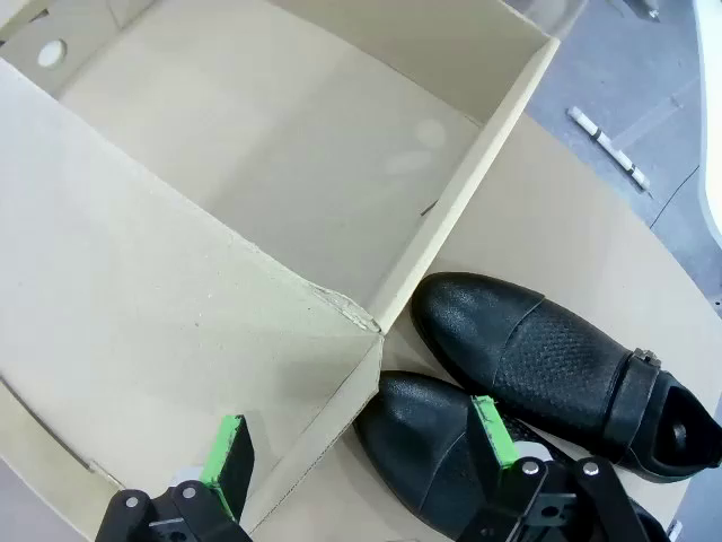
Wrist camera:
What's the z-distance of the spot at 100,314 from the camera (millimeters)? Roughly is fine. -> ~169 millimeters
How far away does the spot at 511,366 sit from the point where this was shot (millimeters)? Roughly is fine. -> ~232 millimeters
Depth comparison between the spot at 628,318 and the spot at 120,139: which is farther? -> the spot at 628,318
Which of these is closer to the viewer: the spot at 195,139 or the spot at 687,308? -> the spot at 195,139
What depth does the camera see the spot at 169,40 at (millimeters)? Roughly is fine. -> ~286 millimeters
